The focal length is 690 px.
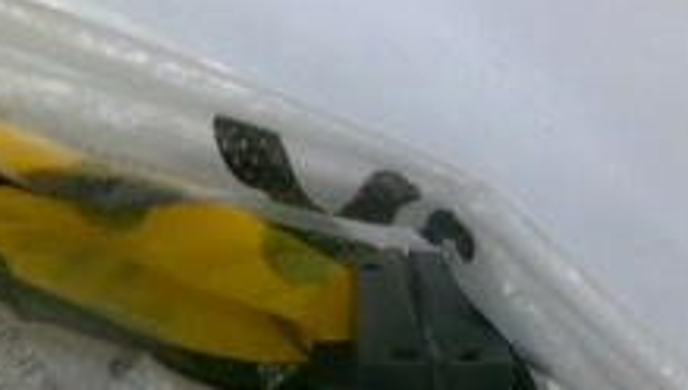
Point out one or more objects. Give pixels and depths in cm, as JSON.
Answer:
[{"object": "bag", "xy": [70, 300], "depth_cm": 9.2}]

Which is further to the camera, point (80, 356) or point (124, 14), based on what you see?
point (124, 14)

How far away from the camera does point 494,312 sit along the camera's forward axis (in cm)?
9.8

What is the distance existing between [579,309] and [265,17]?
7.2 centimetres

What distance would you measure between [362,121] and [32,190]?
5.4 centimetres

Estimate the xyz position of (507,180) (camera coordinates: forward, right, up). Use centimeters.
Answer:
(11.8, 2.8, 0.2)

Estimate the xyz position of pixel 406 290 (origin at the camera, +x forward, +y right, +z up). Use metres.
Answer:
(0.095, 0.009, -0.014)

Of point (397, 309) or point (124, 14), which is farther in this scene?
point (124, 14)

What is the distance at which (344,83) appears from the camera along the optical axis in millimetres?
121

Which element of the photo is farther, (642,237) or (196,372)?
(642,237)

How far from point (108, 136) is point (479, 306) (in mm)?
58

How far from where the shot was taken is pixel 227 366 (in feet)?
0.30

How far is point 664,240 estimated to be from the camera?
118 millimetres

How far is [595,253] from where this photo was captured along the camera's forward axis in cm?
11.6

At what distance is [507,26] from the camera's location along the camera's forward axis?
126 millimetres

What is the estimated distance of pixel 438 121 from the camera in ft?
0.39

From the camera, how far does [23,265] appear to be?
0.09m

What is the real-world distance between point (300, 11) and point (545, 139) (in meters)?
0.05
